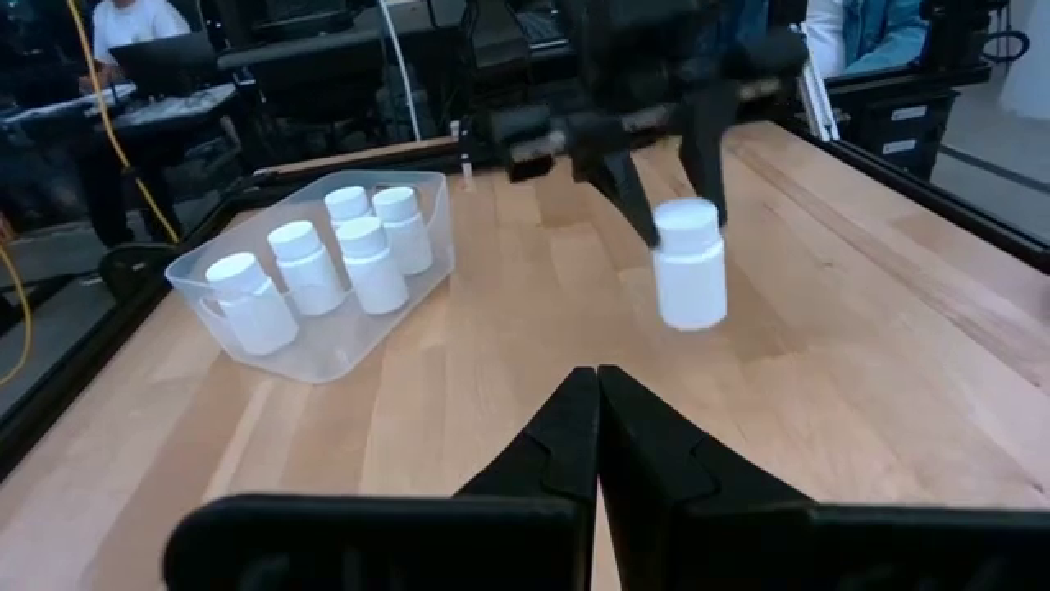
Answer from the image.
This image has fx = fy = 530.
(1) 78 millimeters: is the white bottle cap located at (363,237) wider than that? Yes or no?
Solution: No
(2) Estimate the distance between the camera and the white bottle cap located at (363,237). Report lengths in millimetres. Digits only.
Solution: 393
